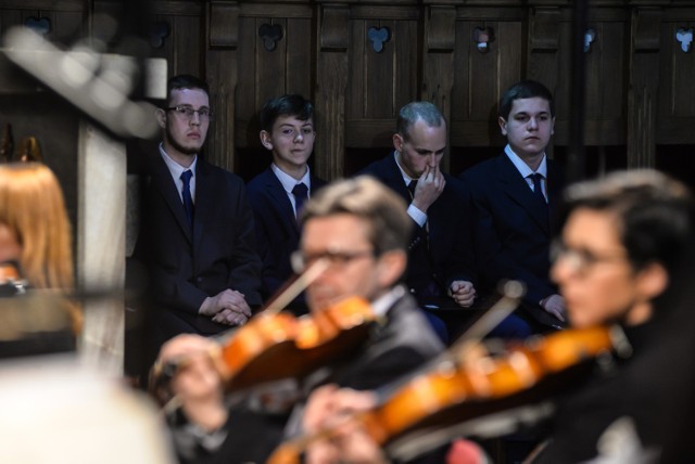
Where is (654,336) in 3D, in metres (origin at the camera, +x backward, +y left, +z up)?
(-5.91, -0.60, -0.20)

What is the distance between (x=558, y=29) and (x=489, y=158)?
0.70 metres

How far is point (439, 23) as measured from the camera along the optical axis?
13164mm

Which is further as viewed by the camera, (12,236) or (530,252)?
(530,252)

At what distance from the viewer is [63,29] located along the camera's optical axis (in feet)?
41.4

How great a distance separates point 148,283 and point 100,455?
1.88m

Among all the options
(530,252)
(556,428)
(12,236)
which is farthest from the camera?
(530,252)

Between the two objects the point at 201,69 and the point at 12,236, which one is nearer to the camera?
the point at 12,236

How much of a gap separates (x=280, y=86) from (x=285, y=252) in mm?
1085

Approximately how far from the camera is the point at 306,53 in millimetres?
13242

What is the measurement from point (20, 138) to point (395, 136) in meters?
3.78

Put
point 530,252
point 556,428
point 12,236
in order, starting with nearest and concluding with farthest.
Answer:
point 556,428, point 12,236, point 530,252

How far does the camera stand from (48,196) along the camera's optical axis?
7895 millimetres

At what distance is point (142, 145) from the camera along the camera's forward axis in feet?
23.4

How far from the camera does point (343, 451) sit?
234 inches

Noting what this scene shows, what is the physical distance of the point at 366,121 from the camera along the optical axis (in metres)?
13.3

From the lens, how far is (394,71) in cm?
1339

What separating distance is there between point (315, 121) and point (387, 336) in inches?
244

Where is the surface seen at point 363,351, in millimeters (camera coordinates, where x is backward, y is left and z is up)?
(-6746, -35, -267)

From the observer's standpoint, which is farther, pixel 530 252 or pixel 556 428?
pixel 530 252

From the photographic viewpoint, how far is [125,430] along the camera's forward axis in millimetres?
4887

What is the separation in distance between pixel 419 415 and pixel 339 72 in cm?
732

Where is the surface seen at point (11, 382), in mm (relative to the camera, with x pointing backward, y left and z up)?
(-5020, 556, -249)
